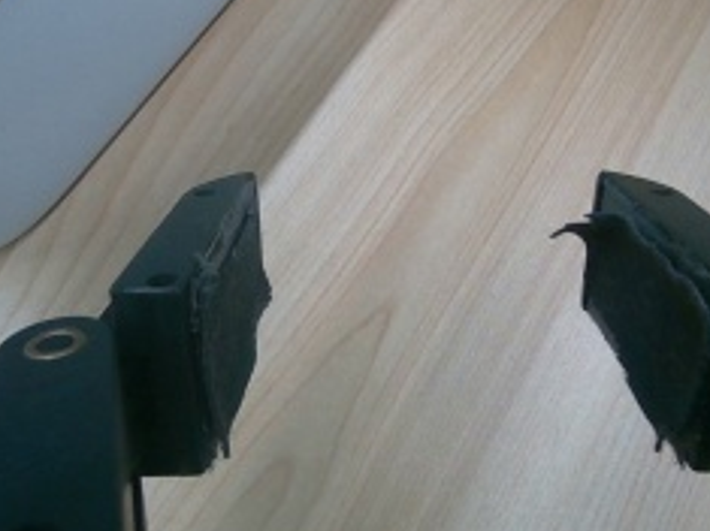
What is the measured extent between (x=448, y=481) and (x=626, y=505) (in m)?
0.048

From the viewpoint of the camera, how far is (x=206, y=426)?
0.084 meters

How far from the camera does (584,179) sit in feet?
0.654

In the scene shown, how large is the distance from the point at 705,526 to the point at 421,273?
0.101 m

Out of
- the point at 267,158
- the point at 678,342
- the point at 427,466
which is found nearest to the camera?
the point at 678,342

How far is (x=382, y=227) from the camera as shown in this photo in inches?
7.56

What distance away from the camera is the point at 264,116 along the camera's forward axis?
0.659 feet

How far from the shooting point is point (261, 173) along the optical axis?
0.641 ft

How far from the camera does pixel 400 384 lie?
0.589 feet

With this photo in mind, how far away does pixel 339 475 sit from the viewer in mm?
172

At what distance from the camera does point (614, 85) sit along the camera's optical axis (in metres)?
0.209

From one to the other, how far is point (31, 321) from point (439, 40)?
148 mm

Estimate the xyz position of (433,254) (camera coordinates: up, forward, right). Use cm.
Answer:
(0.3, 19.0, 2.3)

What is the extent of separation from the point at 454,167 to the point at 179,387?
0.137 m

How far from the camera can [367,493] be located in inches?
6.75

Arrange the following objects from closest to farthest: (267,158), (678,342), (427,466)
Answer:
(678,342) → (427,466) → (267,158)

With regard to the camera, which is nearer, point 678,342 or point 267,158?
point 678,342

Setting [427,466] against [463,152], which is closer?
[427,466]

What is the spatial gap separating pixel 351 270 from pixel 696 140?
120 millimetres

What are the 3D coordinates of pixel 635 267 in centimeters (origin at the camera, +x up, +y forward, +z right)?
(0.0, 7.1, 3.1)

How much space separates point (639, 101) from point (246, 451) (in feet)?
0.530

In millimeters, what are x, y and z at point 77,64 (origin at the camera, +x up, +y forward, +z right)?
(48, 155, -66)

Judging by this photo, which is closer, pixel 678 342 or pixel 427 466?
pixel 678 342
